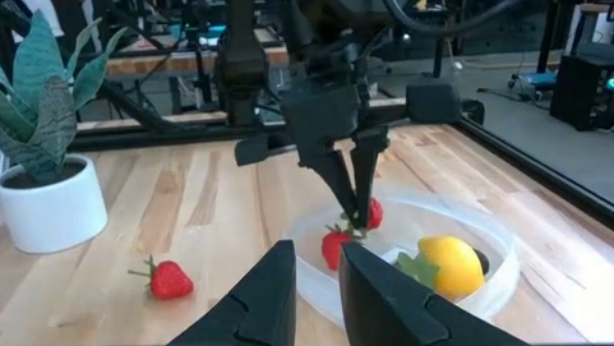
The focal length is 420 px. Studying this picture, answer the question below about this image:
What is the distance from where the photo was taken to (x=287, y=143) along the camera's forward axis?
363mm

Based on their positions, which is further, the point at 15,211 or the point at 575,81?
the point at 575,81

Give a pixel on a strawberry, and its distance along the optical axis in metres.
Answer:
(374, 215), 0.374 metres

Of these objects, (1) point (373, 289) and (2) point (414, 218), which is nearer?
(1) point (373, 289)

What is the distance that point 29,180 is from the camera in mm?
430

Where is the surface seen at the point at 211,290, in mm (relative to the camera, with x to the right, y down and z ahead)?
(-84, 103, 358)

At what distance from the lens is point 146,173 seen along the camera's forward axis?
59.6cm

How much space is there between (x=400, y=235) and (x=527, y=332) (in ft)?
0.482

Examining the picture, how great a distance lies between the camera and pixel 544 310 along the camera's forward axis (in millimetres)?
329

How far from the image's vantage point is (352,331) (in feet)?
0.303

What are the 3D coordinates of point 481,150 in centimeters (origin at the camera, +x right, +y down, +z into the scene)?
(26.3, -3.4, 63.9)

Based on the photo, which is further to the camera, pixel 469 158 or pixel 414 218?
pixel 469 158

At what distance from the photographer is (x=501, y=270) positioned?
0.303m

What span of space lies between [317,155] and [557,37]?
4.250 meters

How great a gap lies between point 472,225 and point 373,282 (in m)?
0.314

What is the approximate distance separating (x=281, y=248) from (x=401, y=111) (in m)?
0.251

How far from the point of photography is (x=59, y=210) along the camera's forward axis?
407 mm

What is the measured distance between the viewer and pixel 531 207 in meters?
0.475
